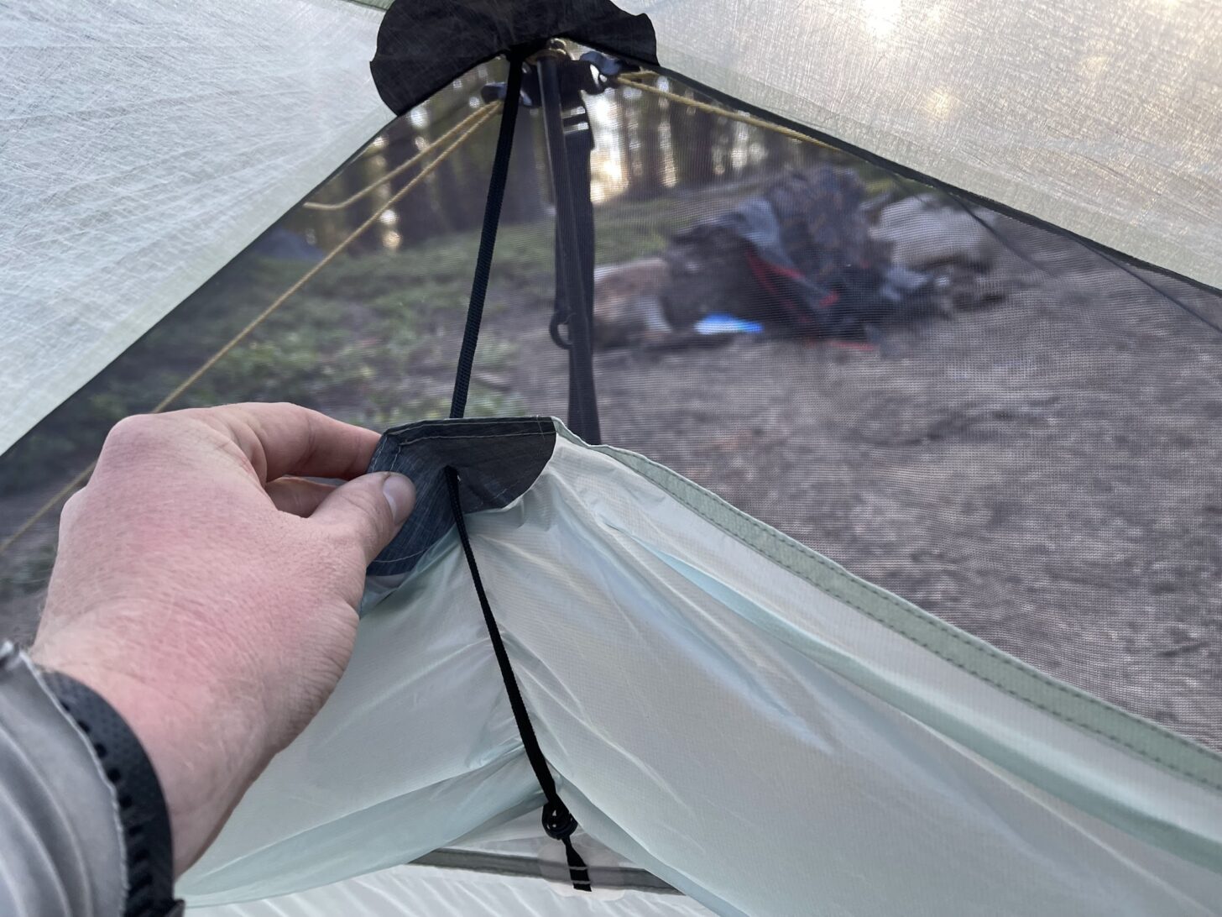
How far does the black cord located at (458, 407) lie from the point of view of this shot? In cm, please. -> 48.5 centimeters
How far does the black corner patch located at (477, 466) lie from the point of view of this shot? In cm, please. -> 45.6 centimeters
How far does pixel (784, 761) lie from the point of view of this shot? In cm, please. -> 43.9 centimeters
